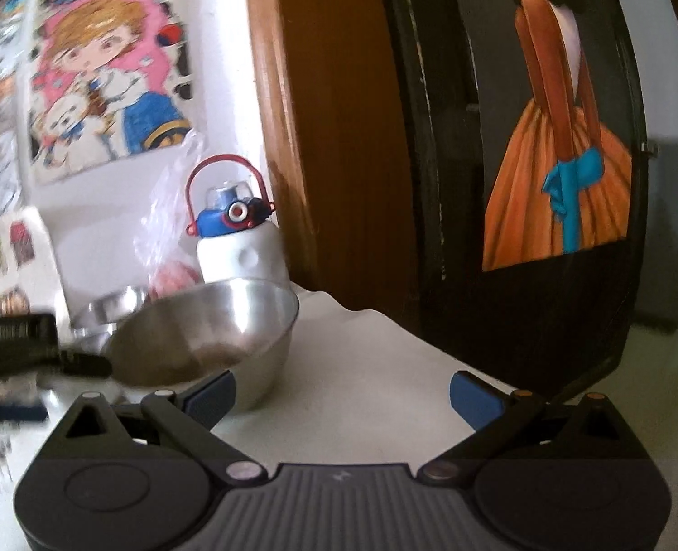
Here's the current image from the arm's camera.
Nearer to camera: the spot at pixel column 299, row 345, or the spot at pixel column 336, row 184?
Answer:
The closer one is the spot at pixel column 299, row 345.
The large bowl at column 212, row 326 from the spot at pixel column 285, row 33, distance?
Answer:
It's about 38.3 centimeters.
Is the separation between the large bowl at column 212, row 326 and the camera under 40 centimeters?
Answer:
yes
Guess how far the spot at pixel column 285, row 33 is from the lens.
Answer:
That's 36.3 centimeters.
